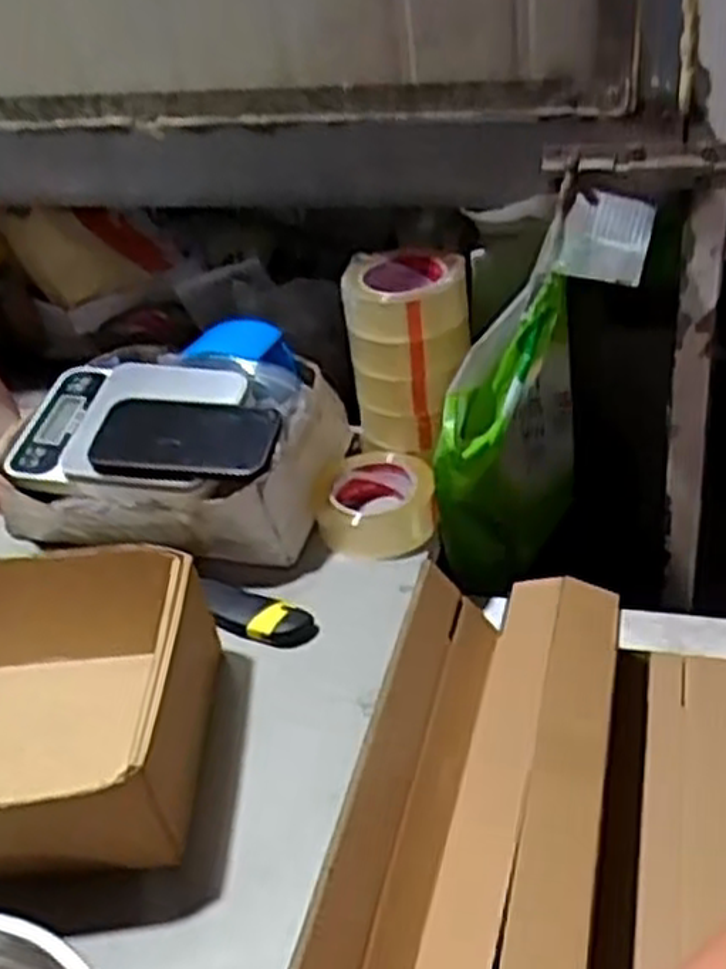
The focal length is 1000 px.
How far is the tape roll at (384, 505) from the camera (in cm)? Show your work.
Edge pixels: (317, 515), (436, 515)
Real size ≈ 10.9 cm
Size in the image = 436 − 317 = 119 px
Depth = focal length × real size / size in the image = 1000 × 10.9 / 119 = 91.6 cm
